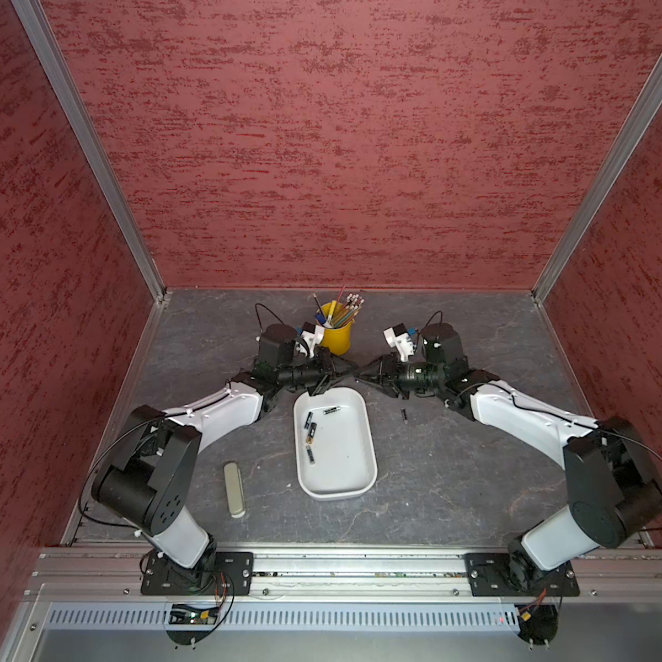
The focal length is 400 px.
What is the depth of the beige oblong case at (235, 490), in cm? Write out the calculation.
Edge pixels: (231, 461), (239, 519)
Real span ≈ 11.4 cm
Span in pixels = √((239 - 231)² + (519 - 461)²) = 59 px
Distance from the camera = focal length · real span / span in pixels = 400 · 11.4 / 59 = 77.3 cm
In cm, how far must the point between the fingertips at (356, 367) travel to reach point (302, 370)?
13.6
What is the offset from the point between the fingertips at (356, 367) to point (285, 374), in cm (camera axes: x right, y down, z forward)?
-13.9, 0.3, -9.7
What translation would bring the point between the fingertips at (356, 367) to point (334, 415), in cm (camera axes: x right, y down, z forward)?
-4.5, 12.8, 11.8
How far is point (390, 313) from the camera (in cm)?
118.2
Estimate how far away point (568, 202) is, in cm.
103.7
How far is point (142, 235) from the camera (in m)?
1.111
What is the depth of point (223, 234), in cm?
111.5
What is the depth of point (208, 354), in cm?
108.5
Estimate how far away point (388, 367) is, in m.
0.782
